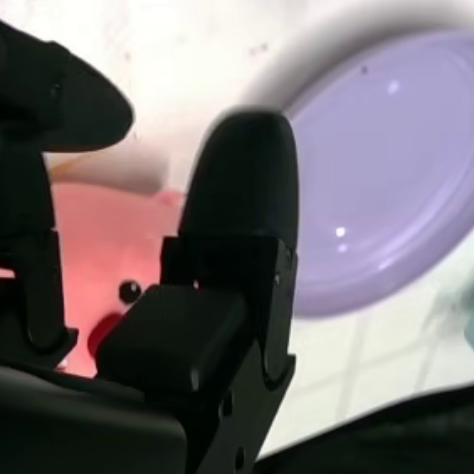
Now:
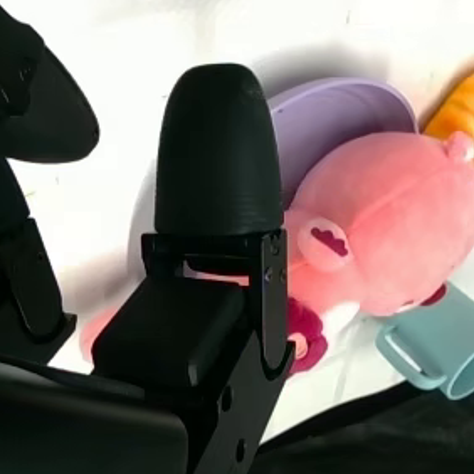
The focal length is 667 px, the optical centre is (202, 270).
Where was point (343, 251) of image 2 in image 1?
moved
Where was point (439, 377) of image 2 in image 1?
out of view
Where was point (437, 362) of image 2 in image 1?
out of view
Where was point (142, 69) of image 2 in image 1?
[228, 21]
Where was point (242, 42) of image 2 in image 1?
out of view
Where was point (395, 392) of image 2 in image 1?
out of view
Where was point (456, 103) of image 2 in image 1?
out of view
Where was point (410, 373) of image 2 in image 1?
out of view
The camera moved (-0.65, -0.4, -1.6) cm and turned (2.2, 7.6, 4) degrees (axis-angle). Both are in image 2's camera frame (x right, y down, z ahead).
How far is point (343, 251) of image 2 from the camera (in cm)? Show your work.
In image 1: it moved, so can't triangulate
Depth by eye ≈ 34.3 cm
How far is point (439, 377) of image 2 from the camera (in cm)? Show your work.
In image 1: out of view, so can't triangulate
Depth by eye ≈ 54.3 cm
